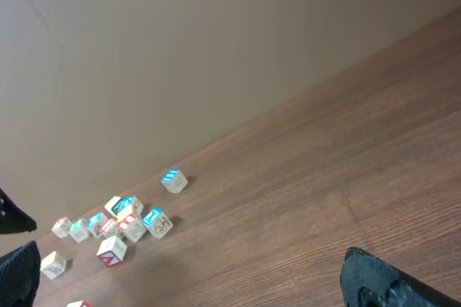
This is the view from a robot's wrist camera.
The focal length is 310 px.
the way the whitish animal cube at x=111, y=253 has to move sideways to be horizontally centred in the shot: right.
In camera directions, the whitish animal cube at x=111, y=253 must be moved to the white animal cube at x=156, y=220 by 3 in right, 2 in up and 0 in back.
